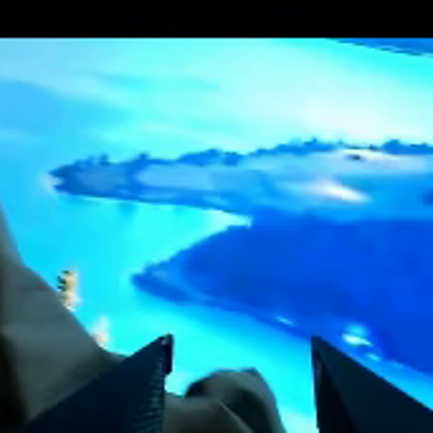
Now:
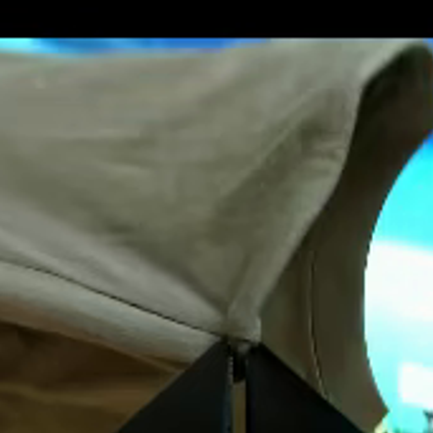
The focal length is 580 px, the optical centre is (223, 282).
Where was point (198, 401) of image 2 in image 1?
on the gripper
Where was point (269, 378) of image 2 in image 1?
on the gripper
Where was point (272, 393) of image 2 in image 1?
on the gripper
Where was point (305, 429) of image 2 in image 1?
on the gripper
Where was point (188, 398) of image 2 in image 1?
on the gripper
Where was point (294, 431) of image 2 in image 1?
on the gripper
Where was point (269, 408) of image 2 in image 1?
on the gripper
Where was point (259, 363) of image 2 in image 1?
on the gripper
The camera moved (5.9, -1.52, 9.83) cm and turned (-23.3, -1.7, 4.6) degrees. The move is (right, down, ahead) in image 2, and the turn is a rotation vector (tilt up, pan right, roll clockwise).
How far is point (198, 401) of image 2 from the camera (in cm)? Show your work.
Match in image 1: it moves with the camera, so can't triangulate
Estimated depth ≈ 12.1 cm
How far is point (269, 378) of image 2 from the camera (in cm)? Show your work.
Match in image 1: it moves with the camera, so can't triangulate
Estimated depth ≈ 13.3 cm
